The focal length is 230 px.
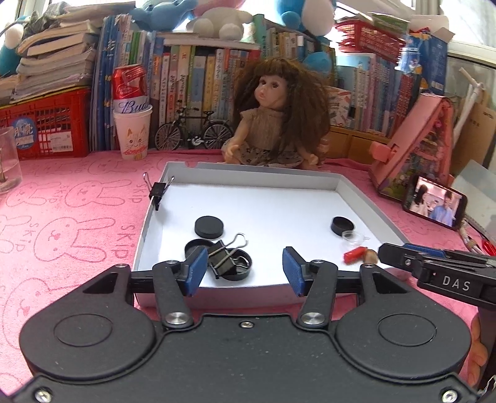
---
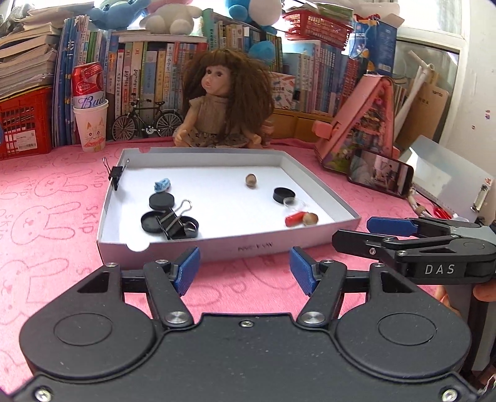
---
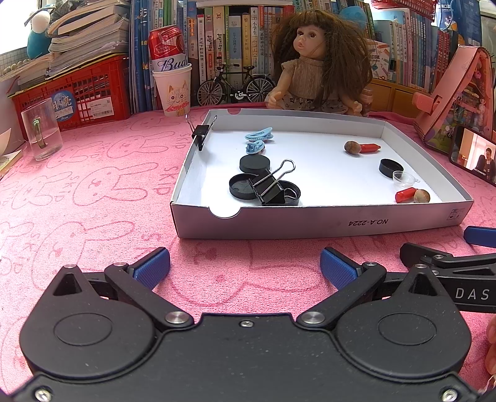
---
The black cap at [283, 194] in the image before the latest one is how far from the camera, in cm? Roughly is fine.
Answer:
34
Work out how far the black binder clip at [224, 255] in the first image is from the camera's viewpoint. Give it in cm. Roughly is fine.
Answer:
20
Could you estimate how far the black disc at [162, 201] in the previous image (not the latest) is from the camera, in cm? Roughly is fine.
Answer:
27
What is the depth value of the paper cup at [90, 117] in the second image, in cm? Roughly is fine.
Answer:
35
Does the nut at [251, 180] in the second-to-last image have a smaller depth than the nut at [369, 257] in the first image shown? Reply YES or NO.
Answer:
NO
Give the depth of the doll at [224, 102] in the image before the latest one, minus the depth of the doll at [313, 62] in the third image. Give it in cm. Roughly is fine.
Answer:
8
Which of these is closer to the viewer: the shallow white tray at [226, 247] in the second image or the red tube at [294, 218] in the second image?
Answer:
shallow white tray
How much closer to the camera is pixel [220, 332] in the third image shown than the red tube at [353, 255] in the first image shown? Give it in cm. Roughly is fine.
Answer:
19
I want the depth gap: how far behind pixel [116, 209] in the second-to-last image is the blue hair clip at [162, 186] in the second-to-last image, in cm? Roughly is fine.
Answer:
5
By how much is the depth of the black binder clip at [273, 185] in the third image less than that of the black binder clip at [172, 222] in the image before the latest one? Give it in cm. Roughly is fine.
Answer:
3
